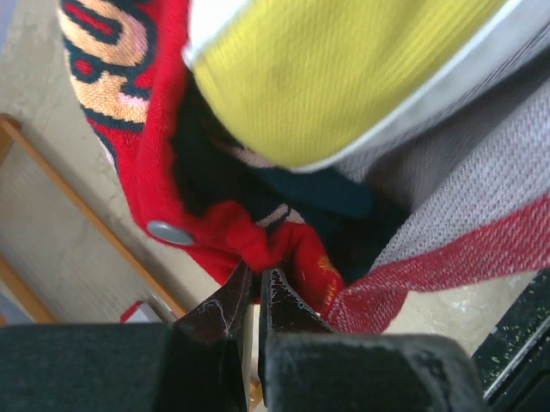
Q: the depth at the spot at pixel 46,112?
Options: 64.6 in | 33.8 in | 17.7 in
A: 17.7 in
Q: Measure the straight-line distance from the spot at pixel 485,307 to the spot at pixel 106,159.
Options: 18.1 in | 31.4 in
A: 18.1 in
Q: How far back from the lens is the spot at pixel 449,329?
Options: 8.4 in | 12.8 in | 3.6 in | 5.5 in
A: 12.8 in
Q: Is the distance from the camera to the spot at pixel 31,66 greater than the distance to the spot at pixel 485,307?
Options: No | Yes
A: Yes
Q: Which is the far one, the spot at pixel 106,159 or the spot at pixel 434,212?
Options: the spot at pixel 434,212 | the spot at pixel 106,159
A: the spot at pixel 106,159
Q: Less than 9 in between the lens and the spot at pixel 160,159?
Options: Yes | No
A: Yes
